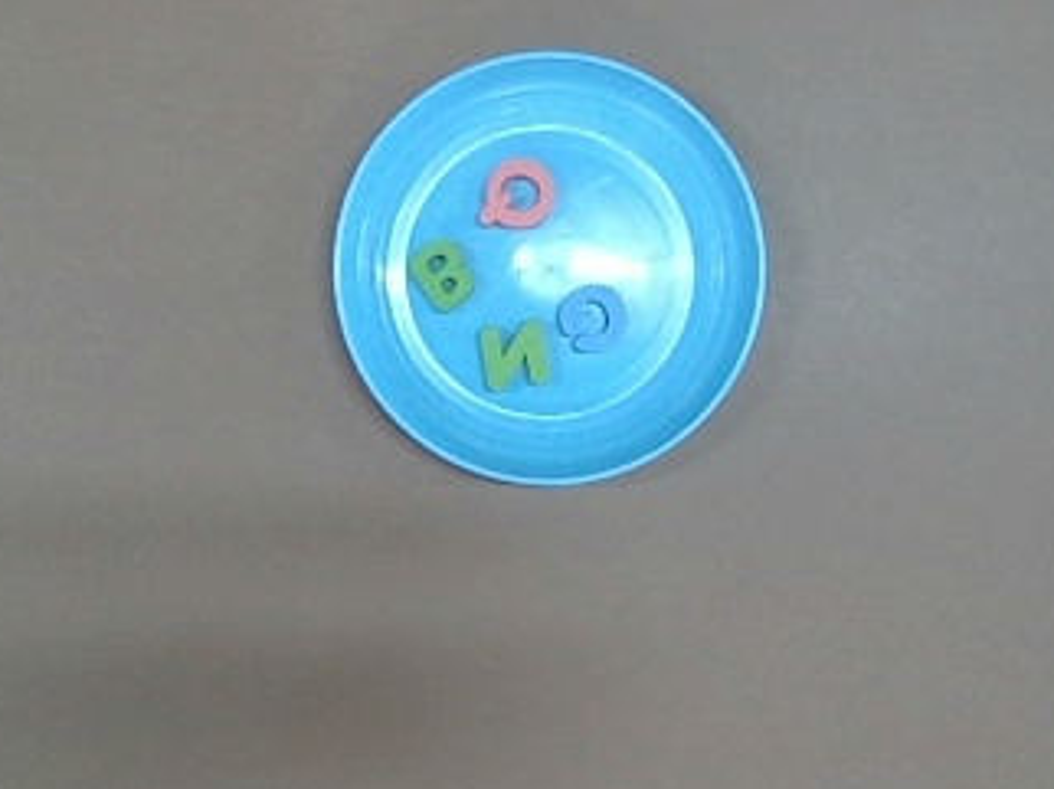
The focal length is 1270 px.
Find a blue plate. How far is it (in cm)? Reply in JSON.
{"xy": [551, 250], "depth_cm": 59.8}
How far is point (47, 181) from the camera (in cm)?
60.4
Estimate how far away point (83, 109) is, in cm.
60.3
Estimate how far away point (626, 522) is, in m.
0.609
